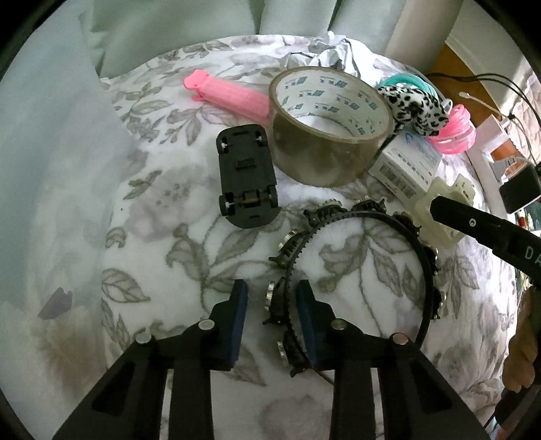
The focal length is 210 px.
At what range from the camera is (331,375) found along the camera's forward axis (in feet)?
0.34

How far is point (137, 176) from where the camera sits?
14.5cm

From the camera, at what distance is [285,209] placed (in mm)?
136

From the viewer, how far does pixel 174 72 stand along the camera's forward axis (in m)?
0.20

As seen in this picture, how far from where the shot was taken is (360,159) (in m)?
0.12

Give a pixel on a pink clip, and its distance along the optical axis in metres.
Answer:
[227,93], 0.149 metres

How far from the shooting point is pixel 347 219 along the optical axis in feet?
0.44

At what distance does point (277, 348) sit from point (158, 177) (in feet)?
0.49

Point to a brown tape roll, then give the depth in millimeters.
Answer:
(328,125), 161 millimeters

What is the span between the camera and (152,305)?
11.5 cm

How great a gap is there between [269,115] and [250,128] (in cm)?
1.6

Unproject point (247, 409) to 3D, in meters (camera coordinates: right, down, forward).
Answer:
(-0.014, 0.111, 0.094)

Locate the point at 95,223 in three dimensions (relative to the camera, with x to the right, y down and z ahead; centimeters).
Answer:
(-15.1, -0.8, 13.3)

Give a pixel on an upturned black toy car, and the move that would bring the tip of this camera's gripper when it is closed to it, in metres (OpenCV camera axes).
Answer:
[247, 179], offset (-0.013, -0.066, -0.011)

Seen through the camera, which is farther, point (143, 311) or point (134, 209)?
point (134, 209)

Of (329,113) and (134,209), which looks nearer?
(134,209)

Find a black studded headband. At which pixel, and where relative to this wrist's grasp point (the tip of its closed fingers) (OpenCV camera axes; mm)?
[358,213], offset (60, -47, -1)

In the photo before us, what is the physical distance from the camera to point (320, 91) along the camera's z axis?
5.43 inches

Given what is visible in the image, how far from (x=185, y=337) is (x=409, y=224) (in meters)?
0.15

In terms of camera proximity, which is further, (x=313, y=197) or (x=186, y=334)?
(x=313, y=197)

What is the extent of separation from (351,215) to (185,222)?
0.11 meters
